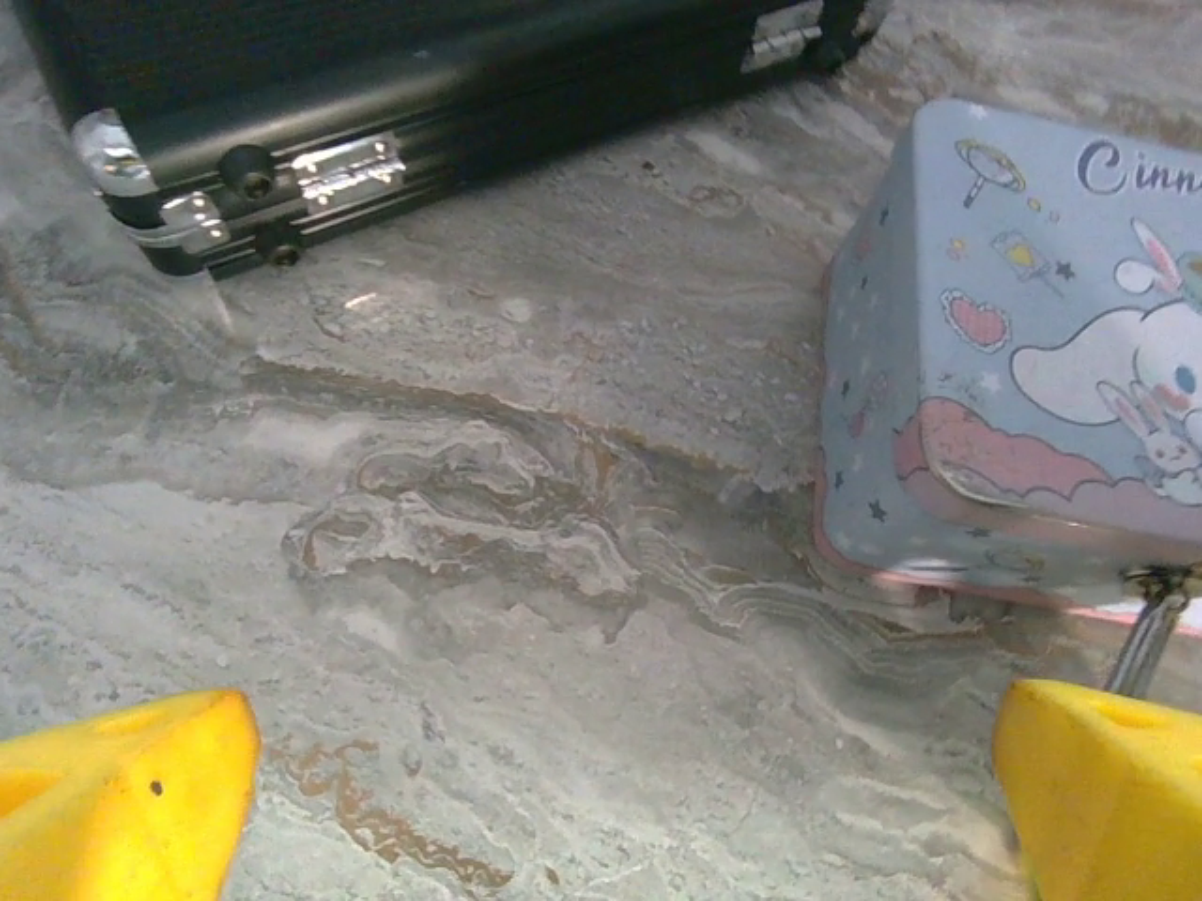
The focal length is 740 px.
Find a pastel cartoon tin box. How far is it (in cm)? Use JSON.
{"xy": [1011, 398], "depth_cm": 17.7}
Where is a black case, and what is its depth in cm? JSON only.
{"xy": [248, 130], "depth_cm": 19.8}
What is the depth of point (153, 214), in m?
0.202
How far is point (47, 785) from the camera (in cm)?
6.9
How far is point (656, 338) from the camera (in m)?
0.259
